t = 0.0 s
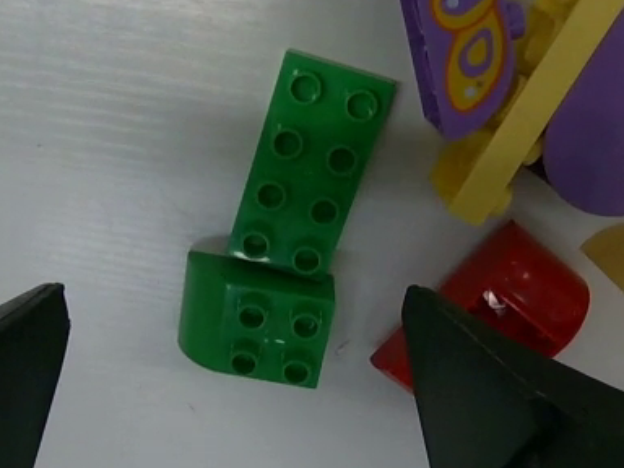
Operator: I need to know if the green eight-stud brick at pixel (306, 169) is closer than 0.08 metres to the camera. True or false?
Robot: false
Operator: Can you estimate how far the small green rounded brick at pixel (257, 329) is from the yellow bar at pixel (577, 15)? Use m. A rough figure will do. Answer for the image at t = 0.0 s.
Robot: 0.12 metres
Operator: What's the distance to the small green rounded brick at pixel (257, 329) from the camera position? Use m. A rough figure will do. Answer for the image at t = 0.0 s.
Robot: 0.19 metres
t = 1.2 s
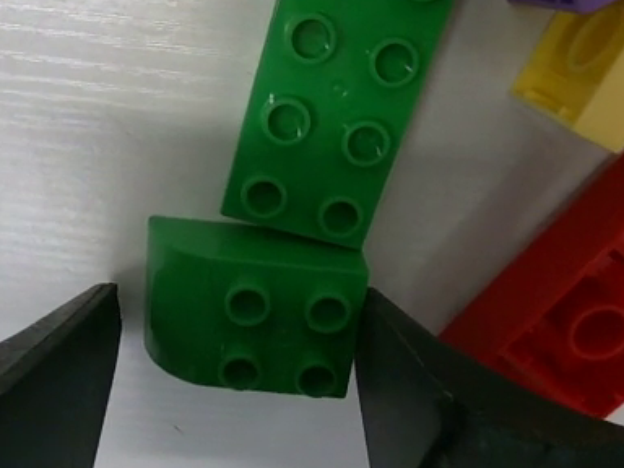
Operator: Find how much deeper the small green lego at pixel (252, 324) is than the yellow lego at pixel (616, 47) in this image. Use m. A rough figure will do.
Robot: 0.02 metres
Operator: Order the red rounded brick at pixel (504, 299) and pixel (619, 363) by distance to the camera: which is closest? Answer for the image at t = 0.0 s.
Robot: the red rounded brick at pixel (504, 299)
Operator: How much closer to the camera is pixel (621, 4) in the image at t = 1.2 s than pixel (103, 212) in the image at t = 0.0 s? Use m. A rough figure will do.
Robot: 0.09 metres
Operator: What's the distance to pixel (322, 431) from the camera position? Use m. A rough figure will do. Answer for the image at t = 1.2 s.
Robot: 0.17 metres
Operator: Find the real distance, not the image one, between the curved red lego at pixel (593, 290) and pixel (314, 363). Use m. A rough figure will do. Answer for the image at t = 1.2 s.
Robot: 0.06 metres
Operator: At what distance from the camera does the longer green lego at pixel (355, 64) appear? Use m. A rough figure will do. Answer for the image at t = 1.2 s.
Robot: 0.12 metres
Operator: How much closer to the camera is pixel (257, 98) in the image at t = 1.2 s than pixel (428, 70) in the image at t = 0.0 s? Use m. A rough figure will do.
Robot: 0.04 metres
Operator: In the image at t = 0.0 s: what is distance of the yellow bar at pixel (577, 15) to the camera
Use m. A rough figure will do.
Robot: 0.15 metres
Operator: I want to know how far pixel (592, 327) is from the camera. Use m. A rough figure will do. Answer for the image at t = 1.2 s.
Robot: 0.14 metres
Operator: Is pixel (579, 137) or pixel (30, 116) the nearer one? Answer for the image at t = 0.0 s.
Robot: pixel (579, 137)
